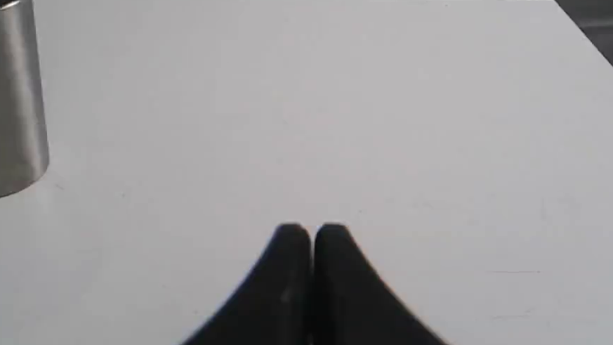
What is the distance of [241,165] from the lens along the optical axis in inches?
15.42

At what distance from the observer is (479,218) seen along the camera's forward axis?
373 mm

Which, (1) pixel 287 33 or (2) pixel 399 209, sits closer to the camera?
(2) pixel 399 209

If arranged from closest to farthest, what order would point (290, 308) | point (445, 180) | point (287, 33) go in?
point (290, 308)
point (445, 180)
point (287, 33)

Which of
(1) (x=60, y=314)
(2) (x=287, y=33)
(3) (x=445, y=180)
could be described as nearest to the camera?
(1) (x=60, y=314)

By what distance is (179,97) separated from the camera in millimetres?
449

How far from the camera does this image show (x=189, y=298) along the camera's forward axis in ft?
0.999

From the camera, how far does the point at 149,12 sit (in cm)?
55.8

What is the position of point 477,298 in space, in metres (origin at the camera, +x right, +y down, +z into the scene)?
(0.086, 0.063, 0.322)

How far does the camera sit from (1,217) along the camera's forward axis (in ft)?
1.106

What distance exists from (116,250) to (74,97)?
159mm

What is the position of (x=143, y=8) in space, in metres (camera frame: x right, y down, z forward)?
(-0.148, -0.149, 0.565)

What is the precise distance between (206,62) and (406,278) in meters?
0.256

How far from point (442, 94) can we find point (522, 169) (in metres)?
0.099

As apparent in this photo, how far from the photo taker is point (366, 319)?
0.270 ft

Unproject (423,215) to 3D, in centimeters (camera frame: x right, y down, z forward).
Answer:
(6.8, 2.5, 37.0)

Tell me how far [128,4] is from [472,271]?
1.305 feet

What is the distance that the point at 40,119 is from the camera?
34.8 centimetres

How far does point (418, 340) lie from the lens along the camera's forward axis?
0.254 feet

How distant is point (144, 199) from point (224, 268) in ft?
0.231

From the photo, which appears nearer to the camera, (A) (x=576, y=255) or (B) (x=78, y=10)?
(A) (x=576, y=255)

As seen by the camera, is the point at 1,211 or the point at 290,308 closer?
the point at 290,308

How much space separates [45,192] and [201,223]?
91mm
